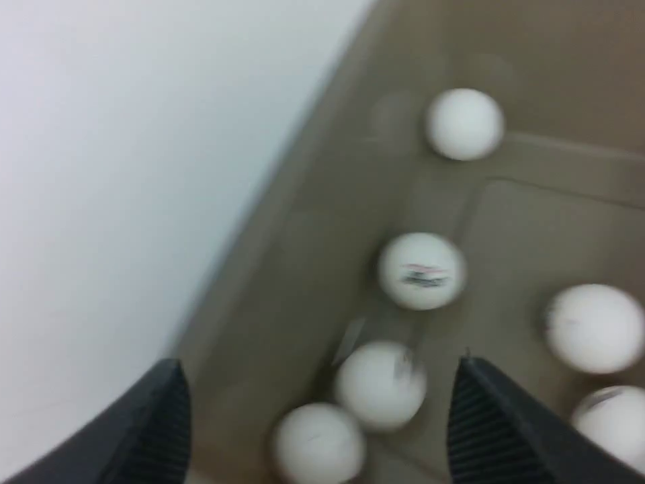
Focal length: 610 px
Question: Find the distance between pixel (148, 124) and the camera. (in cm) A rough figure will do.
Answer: Roughly 21 centimetres

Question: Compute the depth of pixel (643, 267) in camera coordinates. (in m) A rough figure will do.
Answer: Roughly 0.31 metres

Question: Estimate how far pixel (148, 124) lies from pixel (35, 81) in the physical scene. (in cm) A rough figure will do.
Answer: Roughly 5 centimetres

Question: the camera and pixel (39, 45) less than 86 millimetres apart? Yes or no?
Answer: No

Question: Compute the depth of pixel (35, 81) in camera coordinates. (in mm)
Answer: Roughly 171 millimetres

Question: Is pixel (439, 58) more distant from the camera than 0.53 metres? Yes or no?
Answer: No

